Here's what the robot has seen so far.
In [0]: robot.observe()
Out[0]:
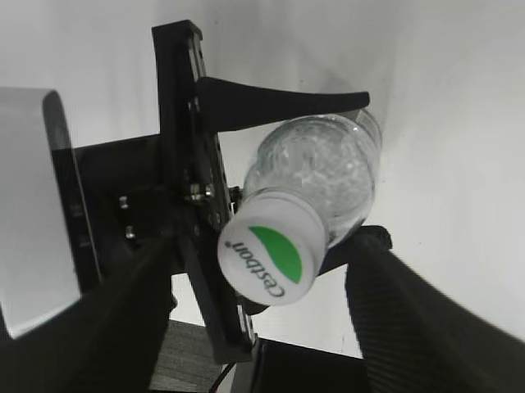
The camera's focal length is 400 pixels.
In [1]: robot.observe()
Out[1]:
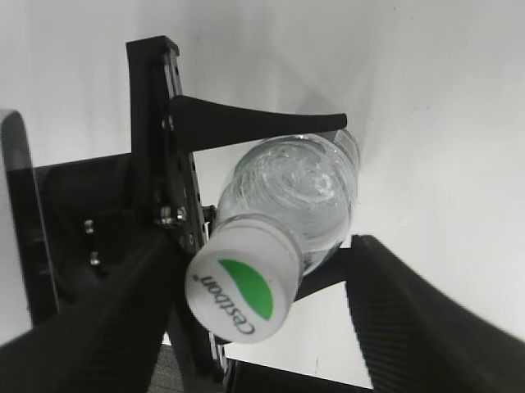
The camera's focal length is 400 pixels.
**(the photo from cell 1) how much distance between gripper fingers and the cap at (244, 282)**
1.3 cm

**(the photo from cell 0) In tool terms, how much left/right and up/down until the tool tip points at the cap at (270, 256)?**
0.3 cm right and 0.6 cm up

